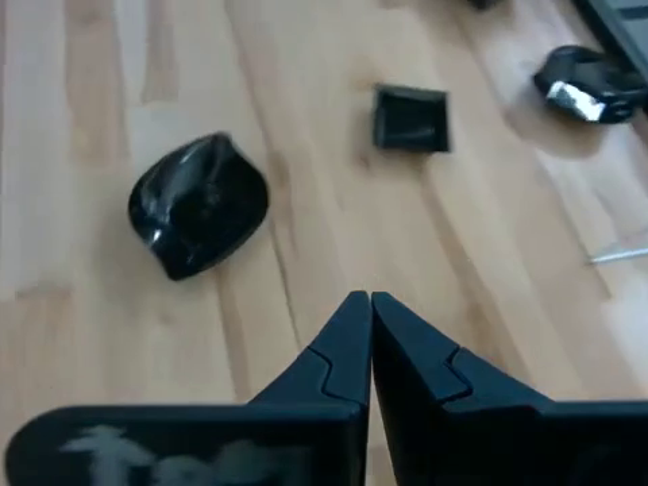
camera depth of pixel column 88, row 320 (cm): 28.1
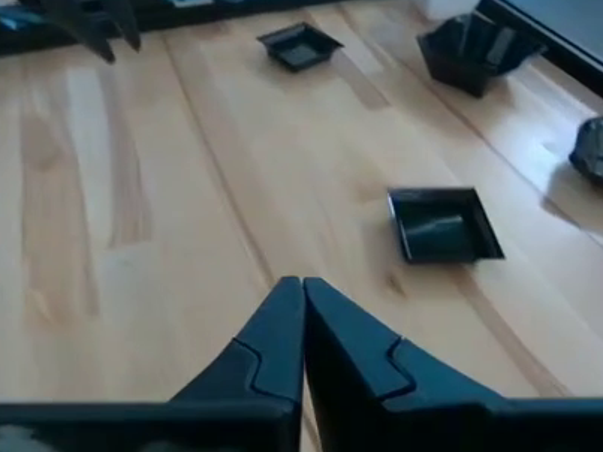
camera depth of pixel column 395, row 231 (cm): 32.9
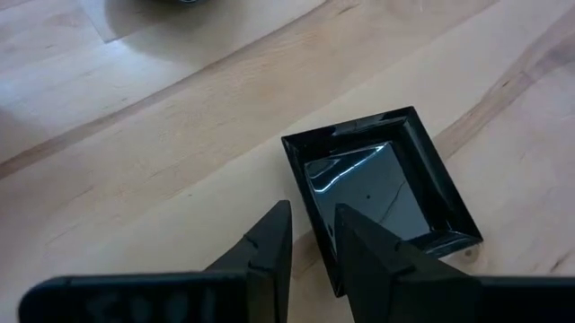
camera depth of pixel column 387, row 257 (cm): 6.6
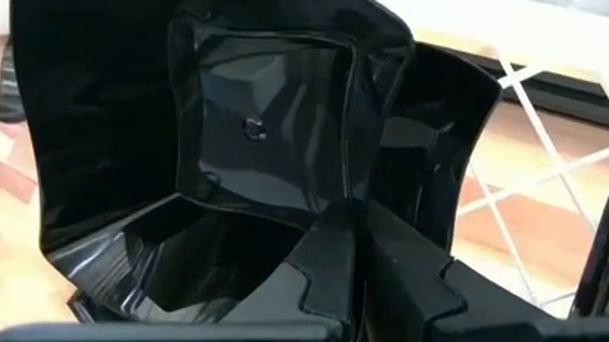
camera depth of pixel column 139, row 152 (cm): 13.8
